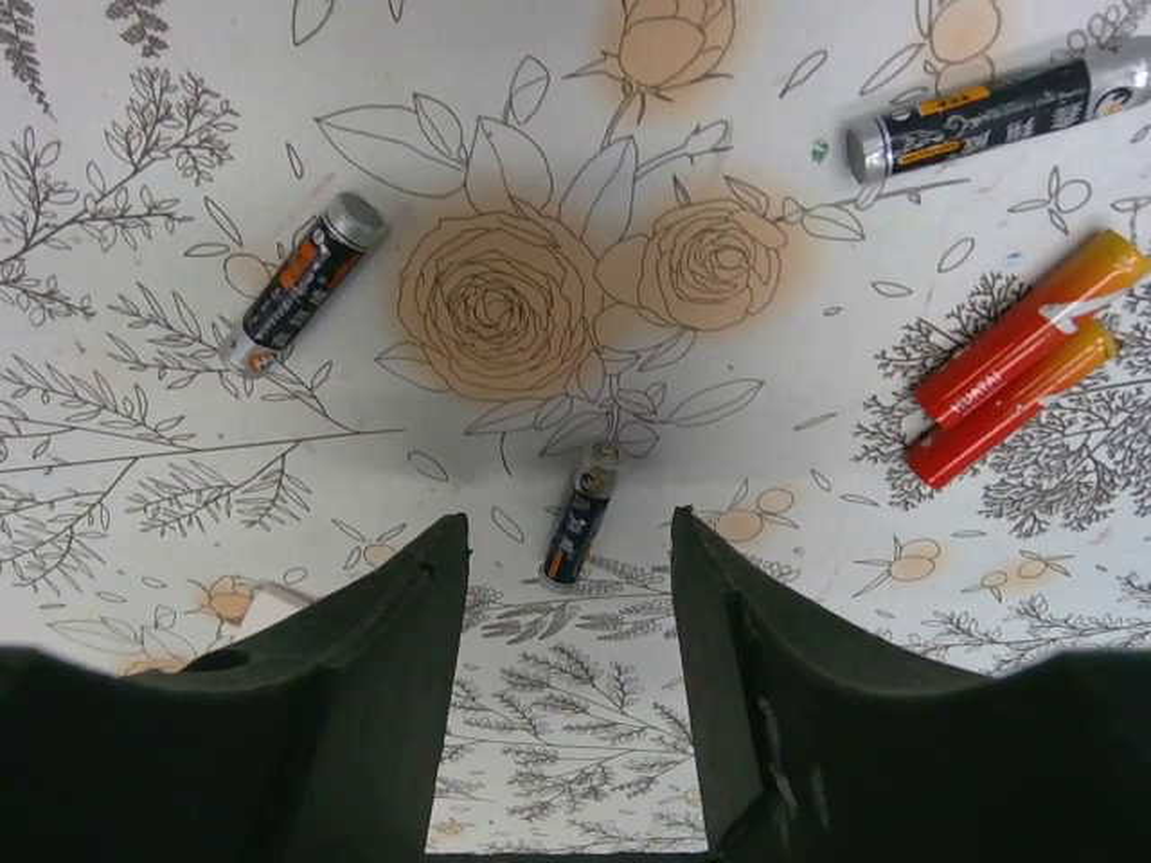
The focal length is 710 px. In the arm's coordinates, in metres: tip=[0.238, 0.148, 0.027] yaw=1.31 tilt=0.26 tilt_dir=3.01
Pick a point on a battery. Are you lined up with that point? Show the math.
Battery: pixel (349, 225)
Spot straight below the gripper: (571, 504)
Error right in the picture ≈ -0.037 m
Error up in the picture ≈ 0.062 m
Picture right, in the arm's axes = (cos(yaw), sin(yaw)) = (cos(1.31), sin(1.31)) = (0.258, 0.966)
Picture up, in the arm's axes = (-sin(yaw), cos(yaw)) = (-0.966, 0.258)
Move = error right × picture right + error up × picture up = -0.037 × (0.258, 0.966) + 0.062 × (-0.966, 0.258) = (-0.069, -0.020) m
New position = tip + move = (0.238, 0.148) + (-0.069, -0.020) = (0.169, 0.128) m
Length of the move = √((-0.069)² + (-0.020)²) = 0.072 m
Lined up (within 0.02 m)? 0.072 ≥ 0.02, so no
